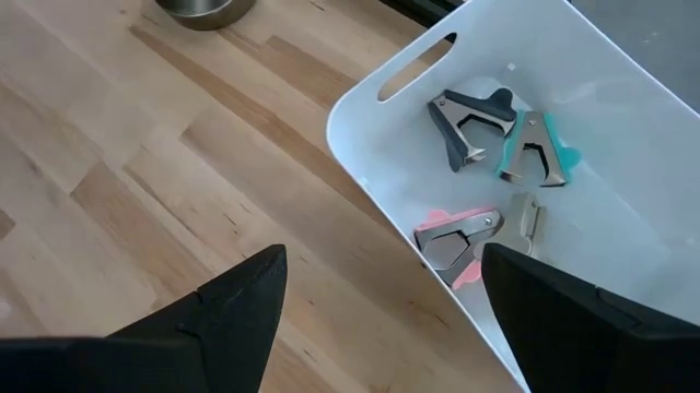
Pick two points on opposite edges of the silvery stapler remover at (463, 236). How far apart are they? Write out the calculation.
Real span ≈ 5.2 cm
Edges: (433, 266), (492, 208)
Span in pixels = √((492 − 433)² + (266 − 208)²) = 83 px
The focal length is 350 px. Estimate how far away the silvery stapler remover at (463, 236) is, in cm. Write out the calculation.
Distance = focal length × real span / span in pixels = 350 × 5.2 / 83 = 21.9 cm
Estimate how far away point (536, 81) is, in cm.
22.1
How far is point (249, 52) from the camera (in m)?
0.286
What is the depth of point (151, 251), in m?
0.262
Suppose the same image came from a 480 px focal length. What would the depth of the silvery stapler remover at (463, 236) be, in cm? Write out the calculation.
Distance = focal length × real span / span in pixels = 480 × 5.2 / 83 = 30.1 cm
